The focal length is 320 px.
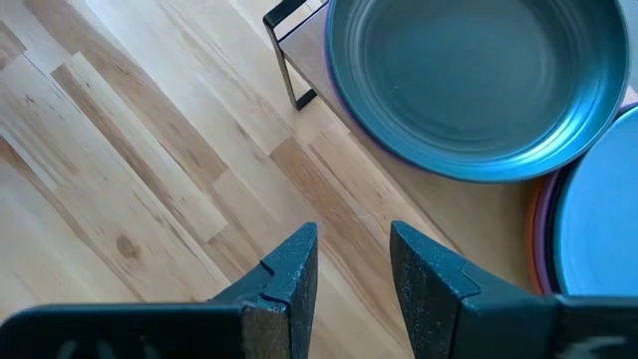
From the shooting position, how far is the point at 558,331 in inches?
1.55

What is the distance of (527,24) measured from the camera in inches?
8.74

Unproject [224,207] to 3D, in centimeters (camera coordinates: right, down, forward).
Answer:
(-12.2, 3.4, 39.1)

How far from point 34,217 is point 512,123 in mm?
503

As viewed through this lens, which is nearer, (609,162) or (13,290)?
(609,162)

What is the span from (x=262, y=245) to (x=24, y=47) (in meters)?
0.38

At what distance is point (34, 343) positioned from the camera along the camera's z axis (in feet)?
0.11

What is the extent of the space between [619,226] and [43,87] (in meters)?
0.58

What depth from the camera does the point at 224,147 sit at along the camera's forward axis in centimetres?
39.6

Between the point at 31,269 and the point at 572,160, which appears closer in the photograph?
the point at 572,160

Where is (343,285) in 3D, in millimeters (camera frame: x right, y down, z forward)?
(21, 128, 393)

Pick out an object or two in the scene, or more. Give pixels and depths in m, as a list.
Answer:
- pale blue-grey plate [603,229]: 0.208 m
- dark plate [478,74]: 0.222 m

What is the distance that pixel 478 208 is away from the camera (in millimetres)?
254

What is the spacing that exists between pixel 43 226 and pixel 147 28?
0.27m

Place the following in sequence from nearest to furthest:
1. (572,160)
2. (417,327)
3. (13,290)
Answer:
(417,327), (572,160), (13,290)

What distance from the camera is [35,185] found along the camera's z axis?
38.1 cm

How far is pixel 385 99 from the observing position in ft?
0.72

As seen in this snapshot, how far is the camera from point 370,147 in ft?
0.85
